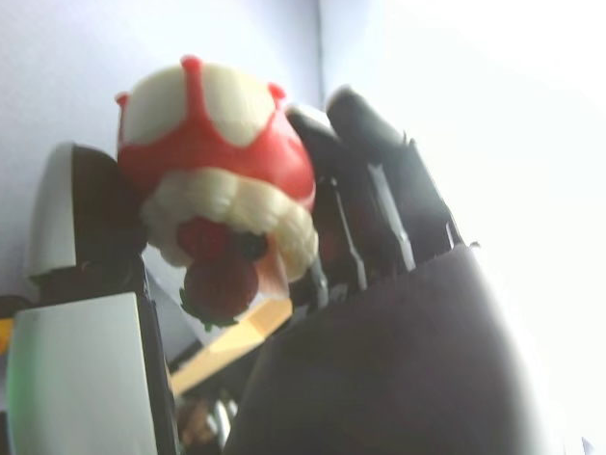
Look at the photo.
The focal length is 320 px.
Please tell me the depth of the spot at (276, 40) as seen from the camera. (Unit: cm) Return JSON. Answer: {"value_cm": 29.6}
Please tell me the depth of the spot at (148, 35) as seen from the camera. (Unit: cm) Return JSON. Answer: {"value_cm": 21.8}
Please tell me the depth of the spot at (7, 104) as seen from the camera. (Unit: cm) Return JSON. Answer: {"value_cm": 19.0}
Please tell me the depth of the spot at (270, 42) as seen from the camera. (Unit: cm) Return JSON. Answer: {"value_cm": 29.2}
Please tell me the depth of the spot at (290, 72) as seen from the camera. (Unit: cm) Return JSON. Answer: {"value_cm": 33.9}
